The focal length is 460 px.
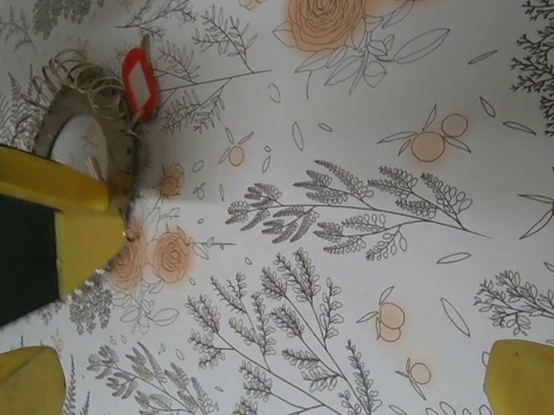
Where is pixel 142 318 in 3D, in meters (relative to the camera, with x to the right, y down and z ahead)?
(-0.072, 0.060, 0.247)

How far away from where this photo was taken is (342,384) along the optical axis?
17.2cm

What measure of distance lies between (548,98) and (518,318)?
6.7 centimetres

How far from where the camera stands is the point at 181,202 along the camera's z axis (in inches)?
9.19

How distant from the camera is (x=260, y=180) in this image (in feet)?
0.664

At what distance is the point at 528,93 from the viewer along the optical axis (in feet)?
0.456

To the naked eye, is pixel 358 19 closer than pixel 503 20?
No

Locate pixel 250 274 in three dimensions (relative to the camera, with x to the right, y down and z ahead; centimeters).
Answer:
(-1.2, 2.9, 20.3)

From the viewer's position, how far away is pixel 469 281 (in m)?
0.147

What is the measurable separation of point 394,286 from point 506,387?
0.239 ft

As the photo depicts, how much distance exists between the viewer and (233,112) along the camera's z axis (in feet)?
0.706

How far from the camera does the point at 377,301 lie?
165 millimetres

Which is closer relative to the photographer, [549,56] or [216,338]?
[549,56]

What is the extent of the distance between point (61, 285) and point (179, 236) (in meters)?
0.068

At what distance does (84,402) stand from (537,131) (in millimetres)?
278

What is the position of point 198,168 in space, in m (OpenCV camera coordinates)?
(-0.039, -0.020, 0.227)

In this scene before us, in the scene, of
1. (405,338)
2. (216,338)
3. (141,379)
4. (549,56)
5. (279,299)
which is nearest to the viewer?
(549,56)

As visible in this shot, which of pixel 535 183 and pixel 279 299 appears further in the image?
pixel 279 299

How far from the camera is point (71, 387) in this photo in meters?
0.285

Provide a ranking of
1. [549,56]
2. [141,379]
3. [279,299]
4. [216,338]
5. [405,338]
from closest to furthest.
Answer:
[549,56] < [405,338] < [279,299] < [216,338] < [141,379]

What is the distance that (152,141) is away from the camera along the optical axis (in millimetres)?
252

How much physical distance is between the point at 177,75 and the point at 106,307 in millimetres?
141
